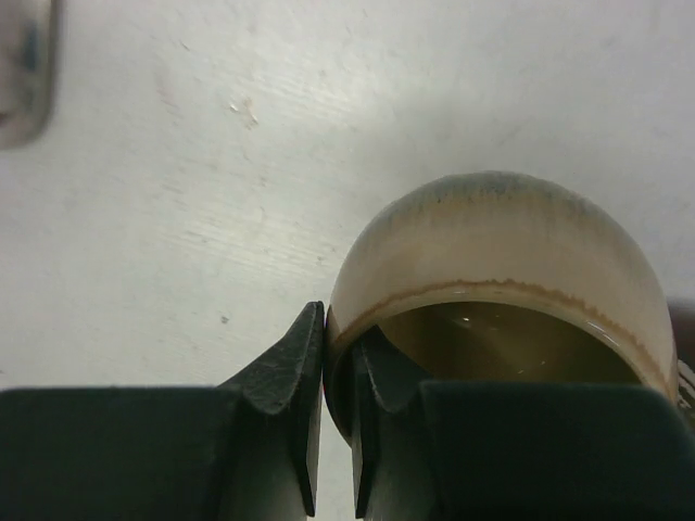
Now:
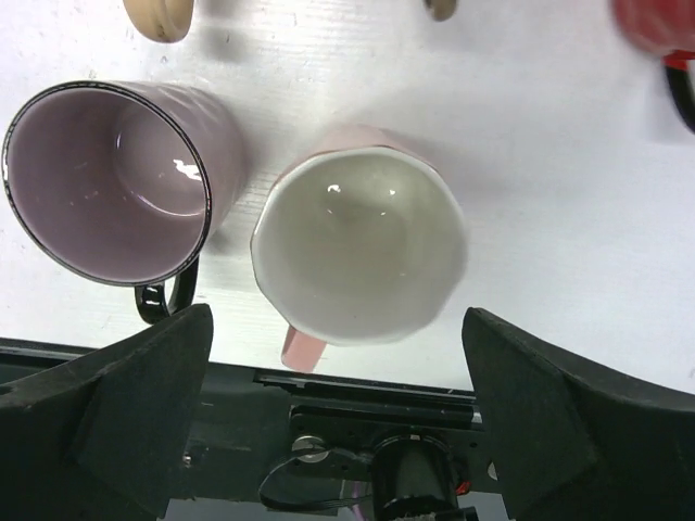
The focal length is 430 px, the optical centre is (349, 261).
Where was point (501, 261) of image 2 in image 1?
out of view
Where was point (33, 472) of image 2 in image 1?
on the gripper
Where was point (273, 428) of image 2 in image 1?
out of view
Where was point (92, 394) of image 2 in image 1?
on the gripper
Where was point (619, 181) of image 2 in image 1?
out of view
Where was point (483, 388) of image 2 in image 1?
on the gripper
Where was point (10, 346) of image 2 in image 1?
out of view
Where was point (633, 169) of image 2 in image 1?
out of view
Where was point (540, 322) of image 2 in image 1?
out of view
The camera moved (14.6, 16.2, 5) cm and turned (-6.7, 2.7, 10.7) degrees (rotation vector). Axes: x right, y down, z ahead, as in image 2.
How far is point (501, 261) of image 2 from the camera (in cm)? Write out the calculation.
Same point in image 1: out of view, so can't triangulate
Estimated depth: about 28.6 cm
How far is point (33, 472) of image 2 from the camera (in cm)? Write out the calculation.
Same point in image 1: it moves with the camera, so can't triangulate
Estimated depth: about 6.3 cm
